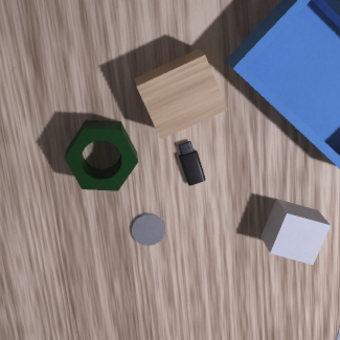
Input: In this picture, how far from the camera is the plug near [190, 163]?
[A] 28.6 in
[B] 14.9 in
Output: B
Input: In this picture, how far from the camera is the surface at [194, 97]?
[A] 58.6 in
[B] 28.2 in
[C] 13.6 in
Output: C
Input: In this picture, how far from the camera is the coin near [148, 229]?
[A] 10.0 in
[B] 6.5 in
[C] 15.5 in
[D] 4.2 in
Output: C
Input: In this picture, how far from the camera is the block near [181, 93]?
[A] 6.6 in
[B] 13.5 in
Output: B
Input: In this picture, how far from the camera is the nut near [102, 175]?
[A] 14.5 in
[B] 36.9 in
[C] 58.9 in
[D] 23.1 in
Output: A
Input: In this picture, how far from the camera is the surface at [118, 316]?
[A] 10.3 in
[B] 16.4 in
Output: B
